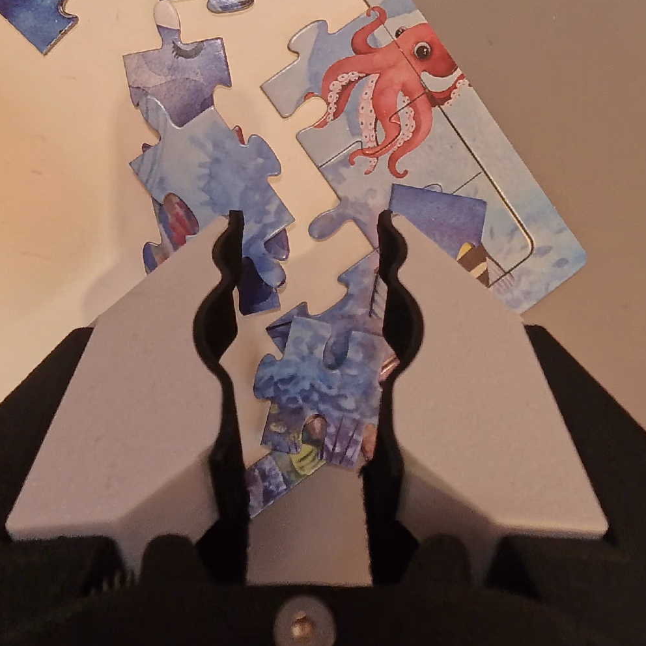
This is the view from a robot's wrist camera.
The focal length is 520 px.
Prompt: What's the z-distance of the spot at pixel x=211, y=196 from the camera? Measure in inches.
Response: 6.8

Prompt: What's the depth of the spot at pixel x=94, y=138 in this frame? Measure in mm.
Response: 169

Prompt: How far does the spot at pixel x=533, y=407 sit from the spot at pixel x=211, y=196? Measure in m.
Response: 0.127

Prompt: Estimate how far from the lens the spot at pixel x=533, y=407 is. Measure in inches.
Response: 3.2

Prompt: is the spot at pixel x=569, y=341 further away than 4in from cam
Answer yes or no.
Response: yes

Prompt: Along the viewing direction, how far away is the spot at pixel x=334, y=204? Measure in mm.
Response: 179

